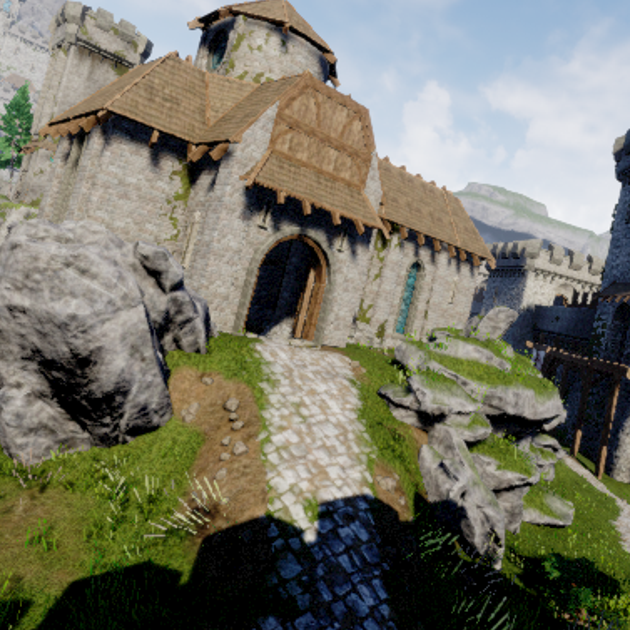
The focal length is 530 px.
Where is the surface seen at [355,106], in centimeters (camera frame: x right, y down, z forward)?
(152, -781, 1917)

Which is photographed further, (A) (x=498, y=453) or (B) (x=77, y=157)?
(B) (x=77, y=157)

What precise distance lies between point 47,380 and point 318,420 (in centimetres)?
621

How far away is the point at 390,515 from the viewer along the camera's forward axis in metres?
11.8

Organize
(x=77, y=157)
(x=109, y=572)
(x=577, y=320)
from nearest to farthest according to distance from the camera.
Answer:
(x=109, y=572)
(x=77, y=157)
(x=577, y=320)

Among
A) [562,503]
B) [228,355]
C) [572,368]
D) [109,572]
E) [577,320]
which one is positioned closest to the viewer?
[109,572]

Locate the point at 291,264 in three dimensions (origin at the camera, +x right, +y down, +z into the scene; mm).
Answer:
(-890, -2235, 23117)

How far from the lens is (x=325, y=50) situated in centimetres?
2161

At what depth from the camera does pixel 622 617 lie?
12.8 metres

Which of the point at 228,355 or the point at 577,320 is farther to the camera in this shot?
the point at 577,320

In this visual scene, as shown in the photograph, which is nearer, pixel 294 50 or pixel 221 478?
pixel 221 478

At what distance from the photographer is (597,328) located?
1464 inches

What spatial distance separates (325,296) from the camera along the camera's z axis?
2002cm

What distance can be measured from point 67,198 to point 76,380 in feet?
33.5

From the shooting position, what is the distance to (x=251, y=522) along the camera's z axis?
10795 mm

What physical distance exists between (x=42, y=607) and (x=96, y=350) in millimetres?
4667

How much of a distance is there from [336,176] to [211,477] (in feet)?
37.6

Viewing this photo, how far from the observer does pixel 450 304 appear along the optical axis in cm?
2944

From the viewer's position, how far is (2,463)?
13739 millimetres

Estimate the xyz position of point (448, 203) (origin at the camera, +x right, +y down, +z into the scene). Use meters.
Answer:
(7.73, -6.48, 29.46)

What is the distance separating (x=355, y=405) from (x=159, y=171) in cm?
1036

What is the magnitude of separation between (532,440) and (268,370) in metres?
13.6

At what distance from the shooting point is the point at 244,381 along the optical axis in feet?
48.8
